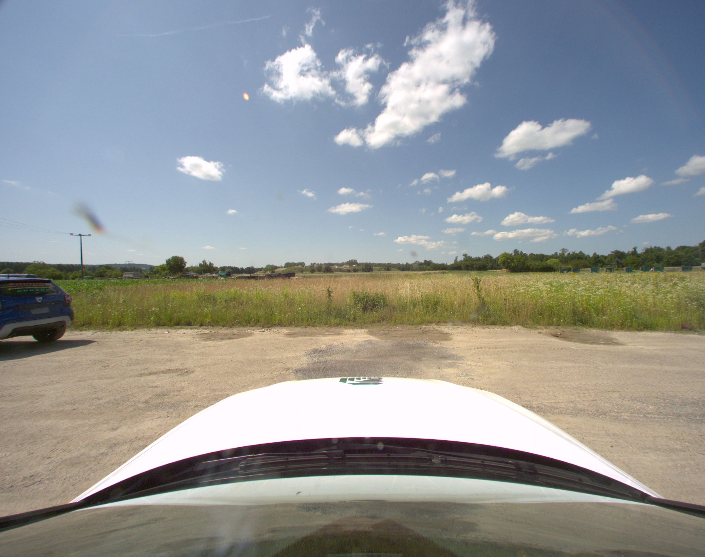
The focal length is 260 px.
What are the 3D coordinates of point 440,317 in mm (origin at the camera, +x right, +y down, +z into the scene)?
(2548, 1231, 8094)

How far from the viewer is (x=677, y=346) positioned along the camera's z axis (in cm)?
525

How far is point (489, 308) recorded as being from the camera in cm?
830

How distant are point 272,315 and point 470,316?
625cm

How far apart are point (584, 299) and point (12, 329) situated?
1429 centimetres

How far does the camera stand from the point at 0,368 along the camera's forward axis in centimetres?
457

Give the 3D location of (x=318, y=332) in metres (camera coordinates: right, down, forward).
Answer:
(-1.05, 1.51, 7.22)

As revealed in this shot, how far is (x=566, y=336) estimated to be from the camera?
21.1 ft

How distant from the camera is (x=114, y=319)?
851 cm

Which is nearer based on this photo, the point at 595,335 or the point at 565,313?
the point at 595,335

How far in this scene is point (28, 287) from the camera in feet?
19.6

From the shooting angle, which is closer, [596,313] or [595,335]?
[595,335]

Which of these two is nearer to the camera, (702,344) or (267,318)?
(702,344)

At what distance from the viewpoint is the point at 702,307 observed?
7369 mm

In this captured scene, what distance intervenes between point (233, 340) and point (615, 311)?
33.3 feet

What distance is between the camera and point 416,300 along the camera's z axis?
9.23 m

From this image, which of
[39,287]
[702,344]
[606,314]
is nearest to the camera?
[702,344]

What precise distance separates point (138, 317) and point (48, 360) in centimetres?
411

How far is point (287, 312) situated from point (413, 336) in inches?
167

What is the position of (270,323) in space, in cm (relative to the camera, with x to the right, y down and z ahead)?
(-272, 144, 826)

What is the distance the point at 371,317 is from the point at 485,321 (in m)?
3.35

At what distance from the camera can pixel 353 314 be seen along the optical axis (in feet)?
27.9

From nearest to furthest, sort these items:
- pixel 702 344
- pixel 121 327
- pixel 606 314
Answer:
pixel 702 344
pixel 606 314
pixel 121 327
